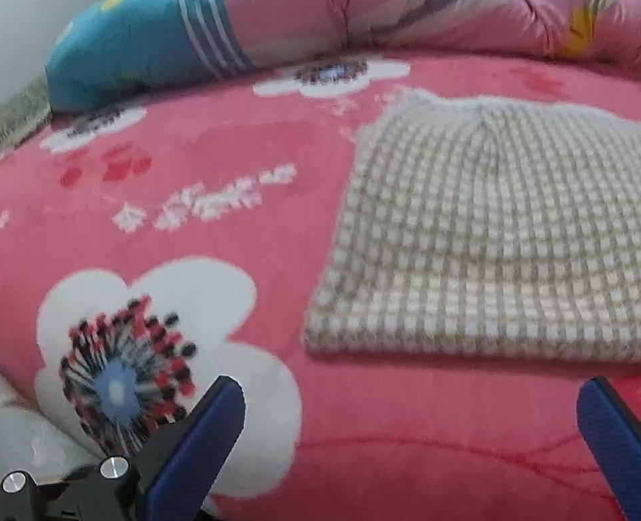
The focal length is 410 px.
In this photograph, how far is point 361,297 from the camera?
0.251m

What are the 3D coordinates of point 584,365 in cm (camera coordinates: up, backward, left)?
(-6.2, -19.9, -15.1)

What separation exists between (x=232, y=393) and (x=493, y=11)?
766mm

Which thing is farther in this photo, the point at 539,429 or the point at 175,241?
the point at 175,241

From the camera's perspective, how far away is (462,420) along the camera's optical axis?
0.648 feet

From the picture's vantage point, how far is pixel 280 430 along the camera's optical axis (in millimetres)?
216

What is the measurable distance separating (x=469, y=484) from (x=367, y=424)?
63 millimetres

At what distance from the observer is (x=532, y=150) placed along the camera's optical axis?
29.6 cm

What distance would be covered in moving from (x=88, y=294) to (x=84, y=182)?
0.237 metres

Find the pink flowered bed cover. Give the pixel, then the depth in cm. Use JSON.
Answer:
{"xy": [151, 214], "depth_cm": 37.7}

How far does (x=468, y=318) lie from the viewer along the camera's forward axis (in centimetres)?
21.7

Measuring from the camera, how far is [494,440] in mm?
186

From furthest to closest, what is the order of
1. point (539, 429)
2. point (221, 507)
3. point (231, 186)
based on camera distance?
point (231, 186), point (221, 507), point (539, 429)

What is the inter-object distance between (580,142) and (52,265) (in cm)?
48.9

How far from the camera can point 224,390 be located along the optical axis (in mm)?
108

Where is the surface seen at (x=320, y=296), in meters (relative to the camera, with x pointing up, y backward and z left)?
(-0.021, -0.241, 0.000)

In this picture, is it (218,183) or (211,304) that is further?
(218,183)

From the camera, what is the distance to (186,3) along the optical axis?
1.920ft
